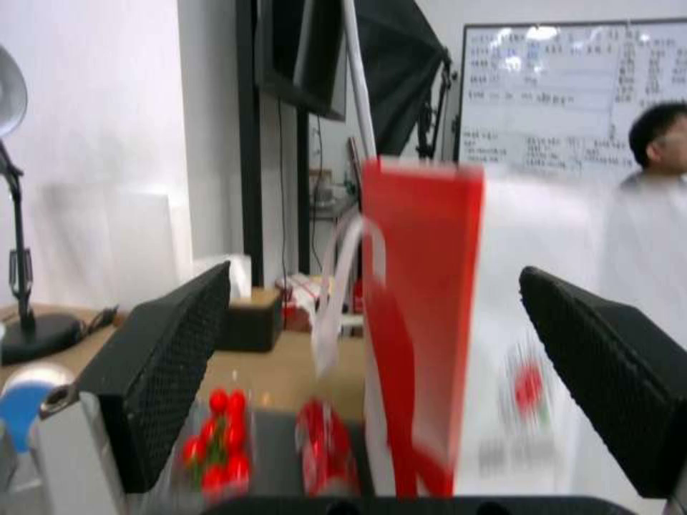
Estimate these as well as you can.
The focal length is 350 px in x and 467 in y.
Straight-line distance, the point at (x=158, y=236) to the point at (x=475, y=80) (m)?
Answer: ~1.94 m
What's the distance to the point at (x=287, y=264) from the camera position (m)?
Answer: ~1.32 m
Now find how far the point at (x=545, y=63) is from the point at (x=585, y=27). [m]
Answer: ~0.23 m
How much deeper does the point at (x=475, y=80) sit in the image than the point at (x=139, y=97) (m)?
Answer: ~1.35 m
